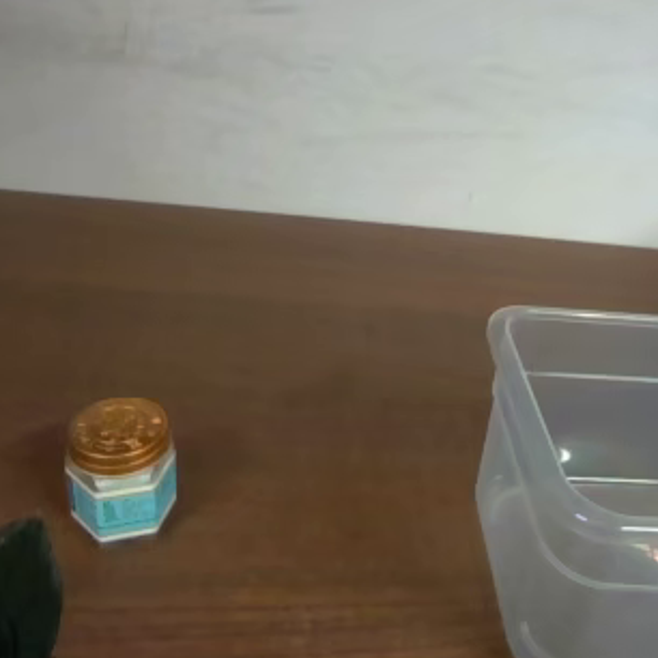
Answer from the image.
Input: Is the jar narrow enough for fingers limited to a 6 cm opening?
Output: Yes.
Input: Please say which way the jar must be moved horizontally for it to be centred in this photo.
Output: Right.
